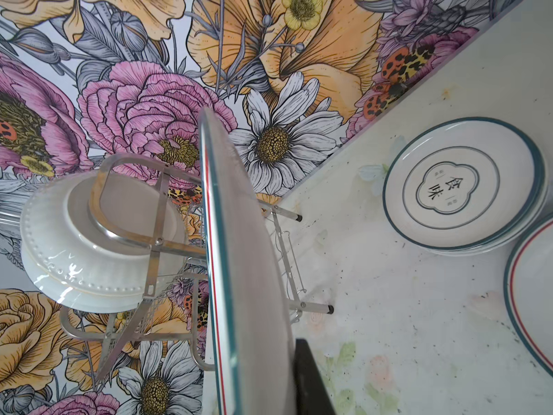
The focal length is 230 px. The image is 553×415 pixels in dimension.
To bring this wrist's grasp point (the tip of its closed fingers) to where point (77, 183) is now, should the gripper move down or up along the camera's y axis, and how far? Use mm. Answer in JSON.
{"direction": "up", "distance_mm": 85}

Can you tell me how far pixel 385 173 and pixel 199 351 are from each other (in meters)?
0.86

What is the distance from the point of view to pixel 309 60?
428mm

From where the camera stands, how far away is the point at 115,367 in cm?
69.1

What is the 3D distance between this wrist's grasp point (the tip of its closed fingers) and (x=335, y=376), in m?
0.40

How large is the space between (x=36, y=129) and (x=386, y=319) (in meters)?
0.76

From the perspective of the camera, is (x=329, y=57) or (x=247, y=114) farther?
(x=247, y=114)

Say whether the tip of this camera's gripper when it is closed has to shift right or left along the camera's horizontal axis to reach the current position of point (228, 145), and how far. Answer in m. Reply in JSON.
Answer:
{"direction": "left", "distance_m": 0.020}

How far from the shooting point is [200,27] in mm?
383

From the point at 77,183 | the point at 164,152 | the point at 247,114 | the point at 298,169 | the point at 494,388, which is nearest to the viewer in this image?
the point at 494,388

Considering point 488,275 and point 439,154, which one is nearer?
point 488,275

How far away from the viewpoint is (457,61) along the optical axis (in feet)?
1.32

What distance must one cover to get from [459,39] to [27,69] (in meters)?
0.75

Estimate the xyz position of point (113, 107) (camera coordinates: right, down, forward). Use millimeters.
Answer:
(-321, -184, 478)

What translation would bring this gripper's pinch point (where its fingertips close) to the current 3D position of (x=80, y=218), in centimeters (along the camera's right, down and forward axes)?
(-24.0, -4.2, 19.8)

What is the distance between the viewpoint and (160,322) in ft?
2.69

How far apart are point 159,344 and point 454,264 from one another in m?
0.88

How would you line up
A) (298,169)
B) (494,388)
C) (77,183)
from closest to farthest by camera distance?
1. (494,388)
2. (77,183)
3. (298,169)

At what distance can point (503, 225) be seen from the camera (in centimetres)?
26.5

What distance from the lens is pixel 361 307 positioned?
40.1 centimetres

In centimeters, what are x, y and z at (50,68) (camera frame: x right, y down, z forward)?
(-38.3, -22.1, 42.0)

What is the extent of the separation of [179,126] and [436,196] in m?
0.51

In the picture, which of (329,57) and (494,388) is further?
(329,57)

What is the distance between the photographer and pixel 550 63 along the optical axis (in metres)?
0.30

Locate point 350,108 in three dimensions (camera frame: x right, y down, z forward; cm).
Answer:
(16.2, -19.8, 51.0)

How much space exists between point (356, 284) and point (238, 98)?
1.340 feet

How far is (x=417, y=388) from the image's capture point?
0.30 m
